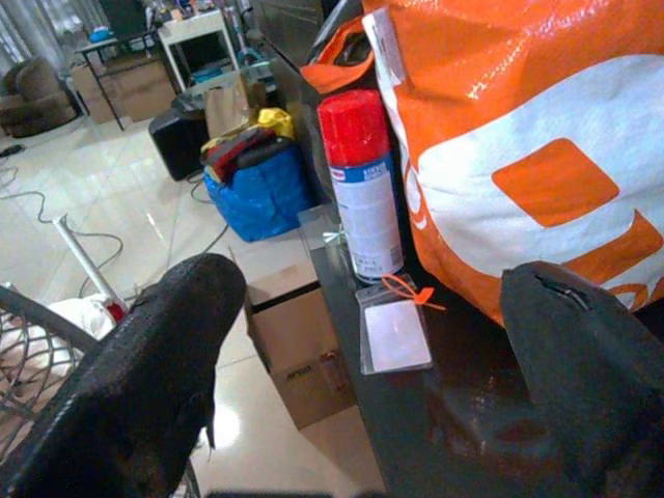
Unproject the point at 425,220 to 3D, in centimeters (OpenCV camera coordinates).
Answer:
(7.4, -2.5, 34.1)

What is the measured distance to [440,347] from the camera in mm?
370

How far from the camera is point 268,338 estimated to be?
0.90 m

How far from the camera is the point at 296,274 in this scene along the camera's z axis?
1038 millimetres

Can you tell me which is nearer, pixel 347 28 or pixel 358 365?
pixel 358 365

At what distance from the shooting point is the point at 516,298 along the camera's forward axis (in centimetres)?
9.1

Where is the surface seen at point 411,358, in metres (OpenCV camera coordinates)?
(0.067, 0.092, 0.363)

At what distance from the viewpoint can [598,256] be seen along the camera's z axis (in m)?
0.29

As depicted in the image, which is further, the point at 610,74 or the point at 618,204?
the point at 618,204

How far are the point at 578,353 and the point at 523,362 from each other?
19 mm

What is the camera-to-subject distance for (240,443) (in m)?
0.95

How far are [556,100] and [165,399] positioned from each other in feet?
0.83

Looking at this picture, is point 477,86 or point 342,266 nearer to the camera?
point 477,86

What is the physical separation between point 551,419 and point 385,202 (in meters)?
0.33

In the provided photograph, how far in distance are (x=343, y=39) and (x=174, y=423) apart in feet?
1.52

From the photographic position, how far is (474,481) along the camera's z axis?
0.925 feet

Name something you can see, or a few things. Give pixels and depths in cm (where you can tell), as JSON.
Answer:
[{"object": "spray can", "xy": [362, 188], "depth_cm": 38.4}, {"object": "clear tag", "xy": [396, 336]}]

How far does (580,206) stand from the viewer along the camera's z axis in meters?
0.27
